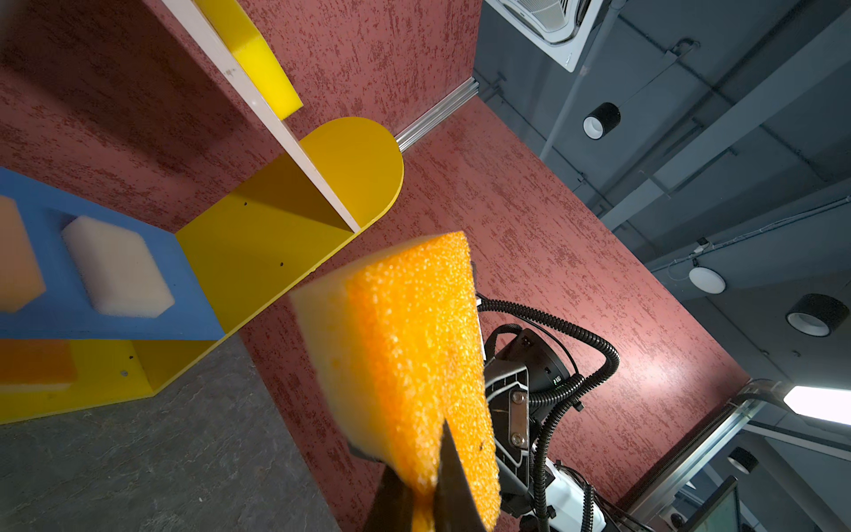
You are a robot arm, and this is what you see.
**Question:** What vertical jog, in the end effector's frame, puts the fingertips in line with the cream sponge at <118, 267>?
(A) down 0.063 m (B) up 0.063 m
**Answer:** A

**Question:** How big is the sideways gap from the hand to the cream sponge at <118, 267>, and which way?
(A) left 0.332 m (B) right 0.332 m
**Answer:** A

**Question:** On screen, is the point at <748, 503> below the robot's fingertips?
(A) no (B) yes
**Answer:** B

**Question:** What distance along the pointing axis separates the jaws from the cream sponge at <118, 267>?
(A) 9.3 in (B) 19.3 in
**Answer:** A

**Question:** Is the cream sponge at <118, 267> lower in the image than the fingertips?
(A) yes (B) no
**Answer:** B

